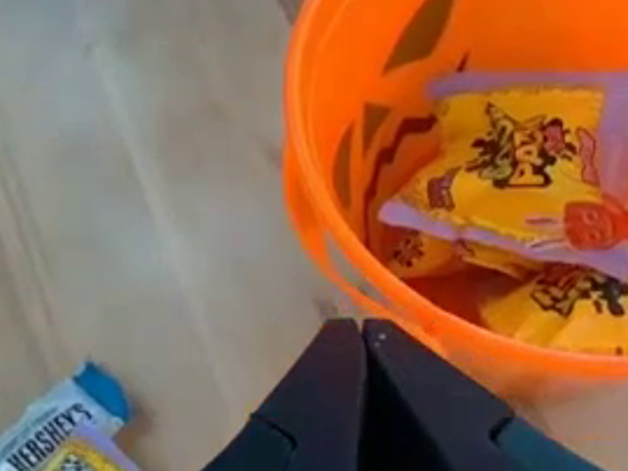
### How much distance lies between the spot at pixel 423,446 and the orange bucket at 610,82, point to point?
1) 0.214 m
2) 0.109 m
1) 0.214 m

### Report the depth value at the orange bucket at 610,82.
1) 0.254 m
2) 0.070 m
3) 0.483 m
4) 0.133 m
1) 0.254 m

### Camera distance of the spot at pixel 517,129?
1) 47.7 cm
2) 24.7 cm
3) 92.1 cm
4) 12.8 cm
2) 24.7 cm

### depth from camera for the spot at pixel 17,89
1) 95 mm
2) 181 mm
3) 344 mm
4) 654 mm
3) 344 mm

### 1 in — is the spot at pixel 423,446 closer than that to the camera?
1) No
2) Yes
1) No

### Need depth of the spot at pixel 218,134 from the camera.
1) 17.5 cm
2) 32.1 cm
2) 32.1 cm

